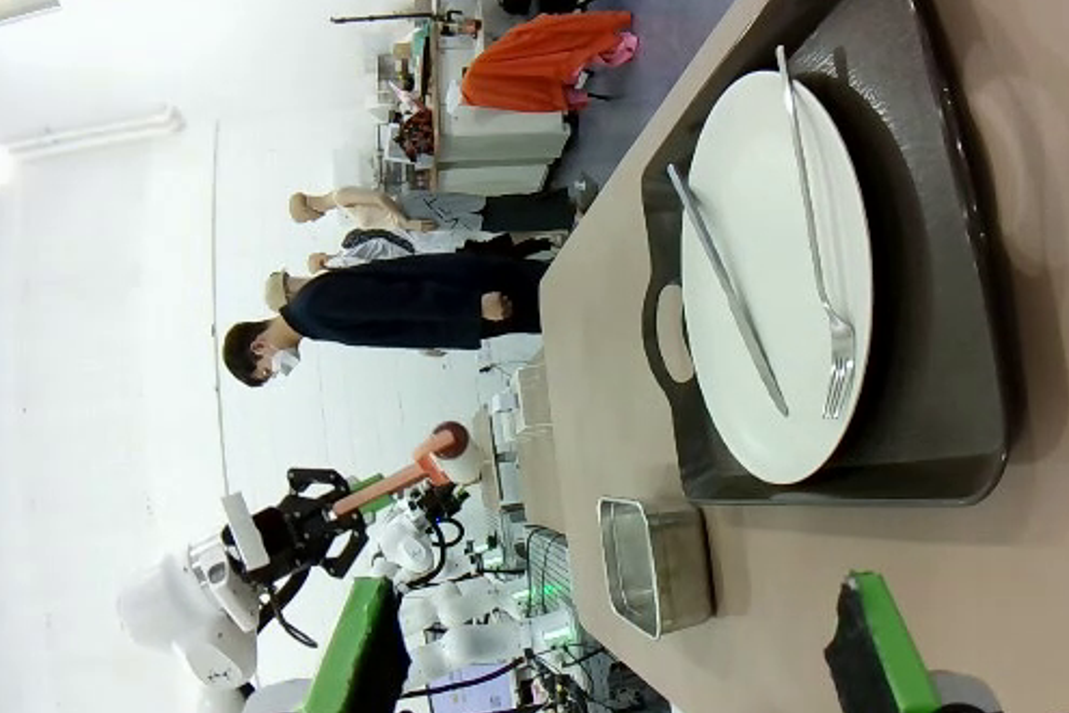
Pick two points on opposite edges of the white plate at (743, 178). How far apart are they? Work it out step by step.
True size ≈ 25.3 cm
Opposite edges: (777, 76), (777, 482)
Size in the image = 482 − 76 = 406 px
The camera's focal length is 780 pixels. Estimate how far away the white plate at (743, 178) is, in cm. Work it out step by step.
Depth = focal length × true size ÷ size in the image = 780 × 25.3 ÷ 406 = 48.6 cm
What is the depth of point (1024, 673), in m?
0.312
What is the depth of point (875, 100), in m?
0.381
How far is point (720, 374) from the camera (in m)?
0.569
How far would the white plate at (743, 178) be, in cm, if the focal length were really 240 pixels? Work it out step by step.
Depth = focal length × true size ÷ size in the image = 240 × 25.3 ÷ 406 = 15.0 cm
